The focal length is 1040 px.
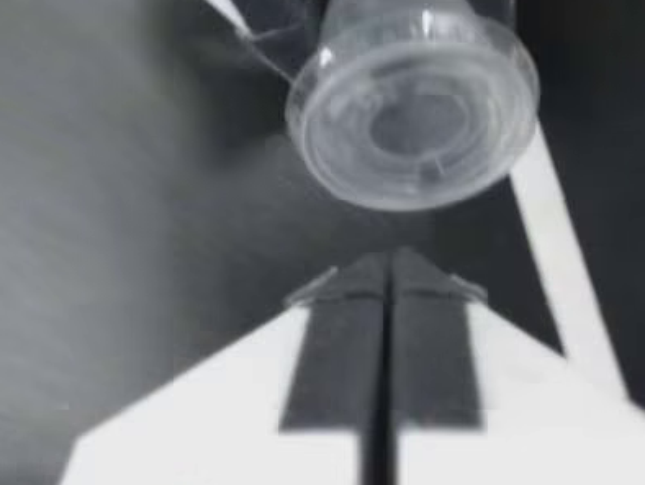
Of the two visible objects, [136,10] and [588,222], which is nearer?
[588,222]

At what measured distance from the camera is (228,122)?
9.89 inches

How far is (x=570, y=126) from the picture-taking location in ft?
0.727

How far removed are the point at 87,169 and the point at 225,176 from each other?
0.038 meters

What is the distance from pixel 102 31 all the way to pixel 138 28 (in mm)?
10

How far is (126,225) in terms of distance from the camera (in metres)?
0.256

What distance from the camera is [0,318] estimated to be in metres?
0.264

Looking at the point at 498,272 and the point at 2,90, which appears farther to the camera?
the point at 2,90

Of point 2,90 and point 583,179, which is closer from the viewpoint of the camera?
point 583,179

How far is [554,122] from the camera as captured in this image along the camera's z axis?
0.732 feet

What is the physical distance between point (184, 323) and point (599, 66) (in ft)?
0.362

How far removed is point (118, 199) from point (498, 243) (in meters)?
0.095

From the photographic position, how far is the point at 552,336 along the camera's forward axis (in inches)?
8.38

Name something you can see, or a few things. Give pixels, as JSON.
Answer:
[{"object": "cup", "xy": [413, 107]}]

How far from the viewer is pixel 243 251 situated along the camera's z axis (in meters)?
0.244

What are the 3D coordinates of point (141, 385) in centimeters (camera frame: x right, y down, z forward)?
(-4.2, 3.4, 24.7)

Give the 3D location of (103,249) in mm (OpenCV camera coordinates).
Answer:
(-53, 2, 257)

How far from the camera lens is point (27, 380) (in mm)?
258
